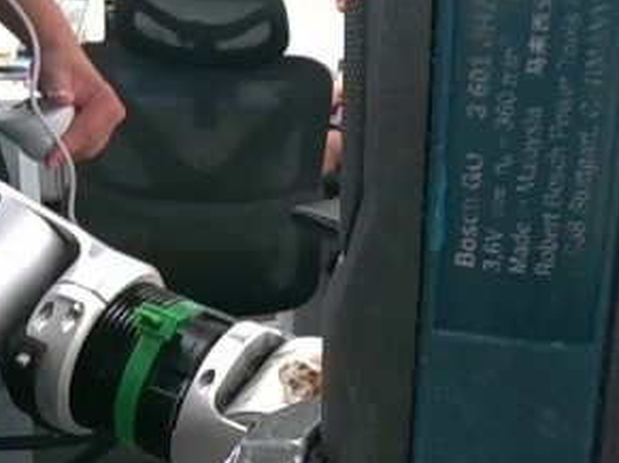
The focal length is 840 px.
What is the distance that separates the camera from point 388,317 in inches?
2.62

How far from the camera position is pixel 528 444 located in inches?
2.49

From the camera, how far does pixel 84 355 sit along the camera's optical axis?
27.8cm

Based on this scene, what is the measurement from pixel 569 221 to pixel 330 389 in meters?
0.027

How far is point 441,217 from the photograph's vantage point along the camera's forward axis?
0.207 ft

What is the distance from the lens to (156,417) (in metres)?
0.263

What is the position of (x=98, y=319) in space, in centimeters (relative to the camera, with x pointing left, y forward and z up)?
(6.6, 28.0, -2.9)

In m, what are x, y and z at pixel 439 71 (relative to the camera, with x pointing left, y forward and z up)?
(-0.010, 0.062, 0.012)

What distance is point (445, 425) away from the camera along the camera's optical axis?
0.213ft

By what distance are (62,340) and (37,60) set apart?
63.1 cm

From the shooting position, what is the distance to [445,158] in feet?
0.205

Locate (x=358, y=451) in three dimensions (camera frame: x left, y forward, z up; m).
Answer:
(-0.004, 0.071, -0.019)

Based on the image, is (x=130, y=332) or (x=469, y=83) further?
(x=130, y=332)

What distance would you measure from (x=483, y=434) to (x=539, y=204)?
0.061 ft

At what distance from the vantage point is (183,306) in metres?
0.283

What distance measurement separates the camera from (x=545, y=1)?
5.9 centimetres

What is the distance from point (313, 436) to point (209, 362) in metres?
0.184
